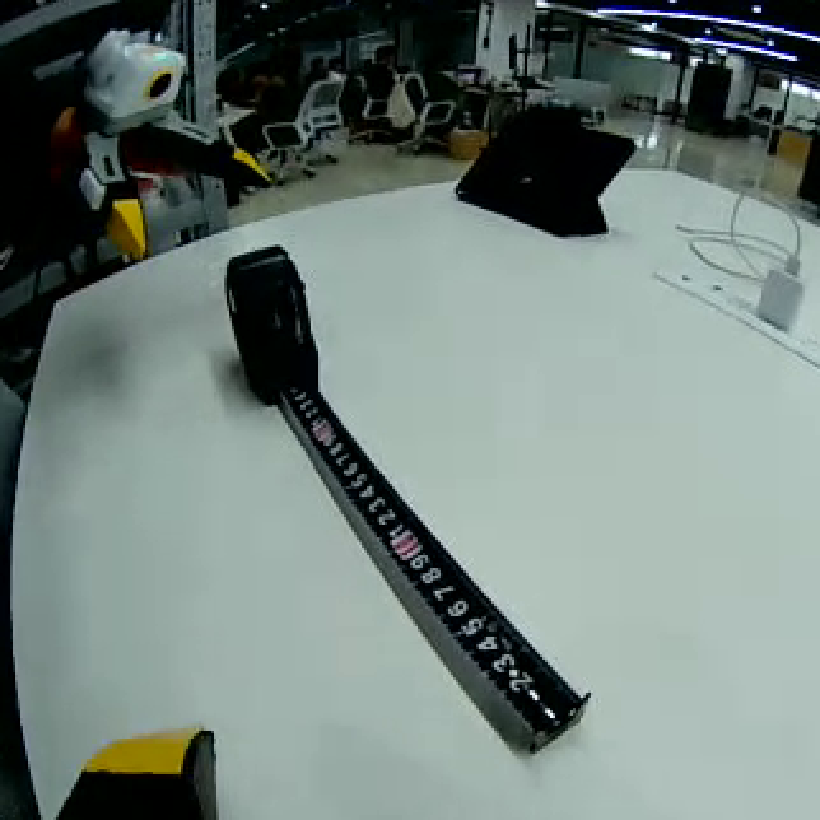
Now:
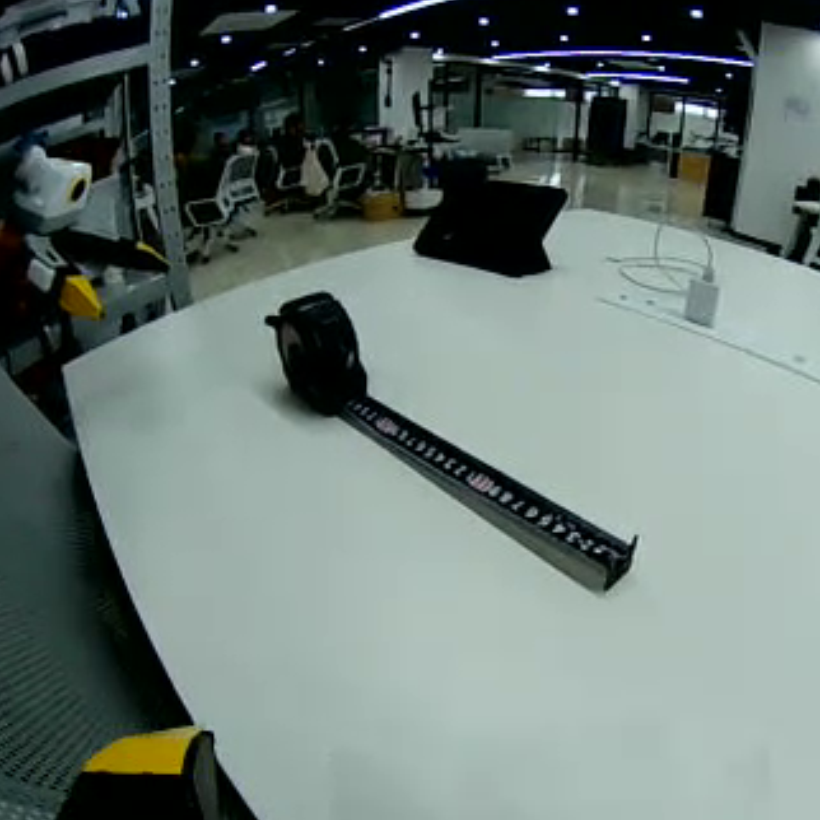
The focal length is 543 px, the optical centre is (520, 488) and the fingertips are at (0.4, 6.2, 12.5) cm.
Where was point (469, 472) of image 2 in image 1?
[396, 524]
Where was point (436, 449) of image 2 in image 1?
[367, 478]
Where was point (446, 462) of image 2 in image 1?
[373, 501]
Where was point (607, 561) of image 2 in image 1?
[541, 716]
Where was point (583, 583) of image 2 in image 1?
[504, 735]
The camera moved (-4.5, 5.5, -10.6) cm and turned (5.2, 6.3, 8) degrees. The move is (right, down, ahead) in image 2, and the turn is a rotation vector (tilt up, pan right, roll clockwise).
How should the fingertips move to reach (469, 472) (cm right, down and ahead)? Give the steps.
Same point in image 1: (396, 524)
Lens distortion: small
With the camera's turn undone = (396, 524) rotated by (-5.2, -6.3, -8) degrees = (340, 598)
Parallax in x = 340 - 469 = -129 px
Pixels from centre = 340 - 520 = -180 px
Depth = (focal length * move right - pixels from centre * move ahead) / parallax = (543 * (-4.5) - (-180) * (-10.6)) / (-129) = (-2443.5 - 1908) / (-129) = -4351.5 / (-129) = 33.7 cm
Right of the camera = (x - centre x) * depth / focal length = (469 - 520) * 33.7 / 543 = -3.2 cm
Down from the camera = (y - centre y) * depth / focal length = (472 - 488) * 33.7 / 543 = -1.0 cm
Offset = (right, down, depth) - fingertips = (-3.2, -1.0, 33.7) - (0.4, 6.2, 12.5) = (-3.6, -7.2, 21.2) cm
Would the fingertips close on that exact spot? no
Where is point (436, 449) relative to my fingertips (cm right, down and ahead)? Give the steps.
Same point in image 1: (367, 478)
Lens distortion: small
With the camera's turn undone = (367, 478) rotated by (-5.2, -6.3, -8) degrees = (303, 554)
Parallax in x = 303 - 436 = -133 px
Pixels from centre = 303 - 520 = -217 px
Depth = (focal length * move right - pixels from centre * move ahead) / parallax = (543 * (-4.5) - (-217) * (-10.6)) / (-133) = (-2443.5 - 2300.2) / (-133) = -4743.7 / (-133) = 35.7 cm
Right of the camera = (x - centre x) * depth / focal length = (436 - 520) * 35.7 / 543 = -5.5 cm
Down from the camera = (y - centre y) * depth / focal length = (449 - 488) * 35.7 / 543 = -2.6 cm
Offset = (right, down, depth) - fingertips = (-5.5, -2.6, 35.7) - (0.4, 6.2, 12.5) = (-5.9, -8.8, 23.2) cm
Would the fingertips close on that exact spot? no
